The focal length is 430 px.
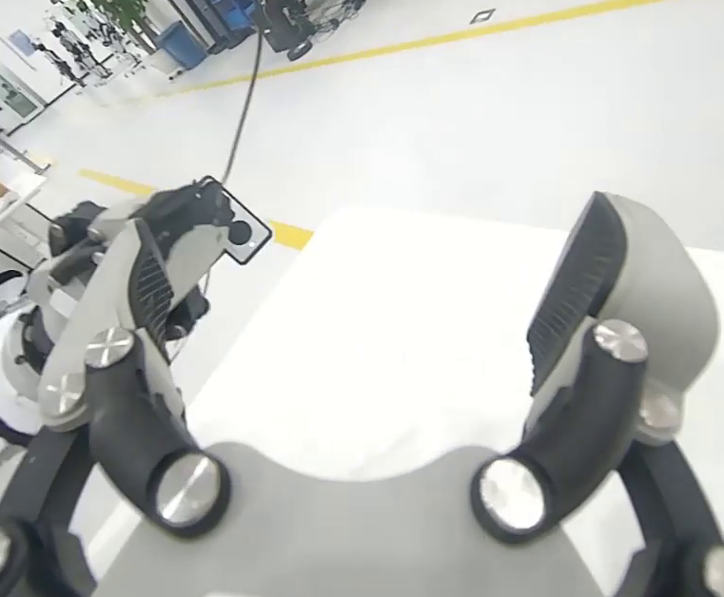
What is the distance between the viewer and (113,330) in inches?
3.53

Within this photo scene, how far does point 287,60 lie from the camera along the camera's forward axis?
3299 mm

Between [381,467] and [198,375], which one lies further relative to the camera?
[198,375]

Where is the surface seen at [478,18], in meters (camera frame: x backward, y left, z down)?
(-2.122, -0.676, -1.605)

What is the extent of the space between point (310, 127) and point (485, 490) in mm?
2593

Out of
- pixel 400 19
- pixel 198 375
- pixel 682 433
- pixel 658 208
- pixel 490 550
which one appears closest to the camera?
pixel 490 550

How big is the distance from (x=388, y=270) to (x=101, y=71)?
709.8 cm

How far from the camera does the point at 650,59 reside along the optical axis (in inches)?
54.76

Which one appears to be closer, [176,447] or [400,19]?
[176,447]

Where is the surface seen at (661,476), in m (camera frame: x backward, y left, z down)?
(-0.084, -0.051, 0.028)

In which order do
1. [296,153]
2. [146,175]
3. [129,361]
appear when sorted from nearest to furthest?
[129,361], [296,153], [146,175]

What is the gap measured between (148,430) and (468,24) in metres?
2.69

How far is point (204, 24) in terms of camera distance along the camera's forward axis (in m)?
4.40

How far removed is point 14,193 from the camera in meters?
2.23

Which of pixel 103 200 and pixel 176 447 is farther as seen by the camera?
pixel 103 200

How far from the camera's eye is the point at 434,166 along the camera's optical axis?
1.67 m

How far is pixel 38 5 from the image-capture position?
509.0cm

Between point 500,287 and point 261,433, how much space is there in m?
0.29

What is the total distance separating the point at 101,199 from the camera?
11.203 ft

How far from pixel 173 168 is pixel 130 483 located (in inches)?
136.88

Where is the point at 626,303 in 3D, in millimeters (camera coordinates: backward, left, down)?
(-84, -50, 0)

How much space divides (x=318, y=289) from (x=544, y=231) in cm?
28.7

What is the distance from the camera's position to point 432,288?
1.599 feet
